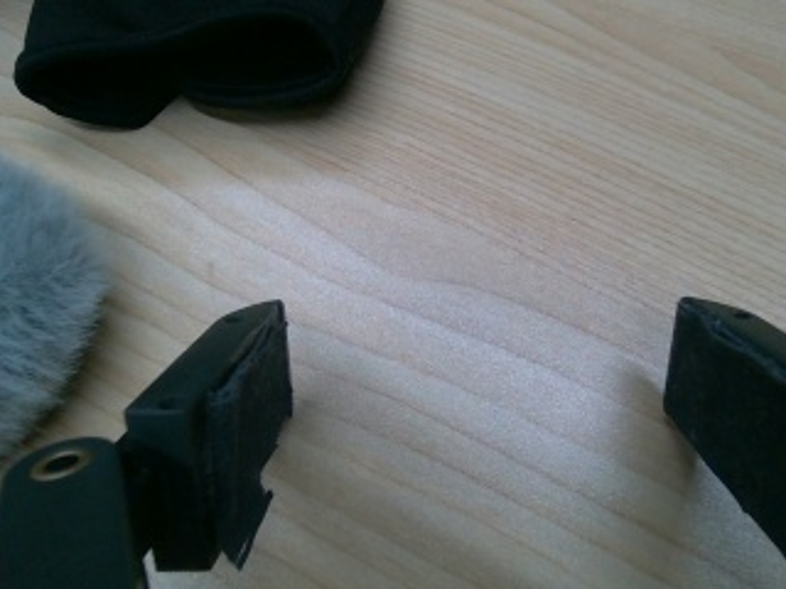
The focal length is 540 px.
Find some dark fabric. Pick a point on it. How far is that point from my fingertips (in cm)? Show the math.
Where the fingertips would meet: at (473, 325), depth ≈ 11.2 cm
Dark fabric: at (119, 55), depth ≈ 12.6 cm
Forward = object depth - fingertip depth = 12.6 - 11.2 = 1.4 cm
Right of the fingertips ≈ -8.3 cm
Down from the fingertips ≈ -6.3 cm
Total distance = sqrt(forward^2 + right^2 + down^2) = sqrt(1.4^2 + (-8.3)^2 + (-6.3)^2) = 10.5 cm
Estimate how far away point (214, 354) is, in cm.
6.9
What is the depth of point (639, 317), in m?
0.117
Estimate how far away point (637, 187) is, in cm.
13.5
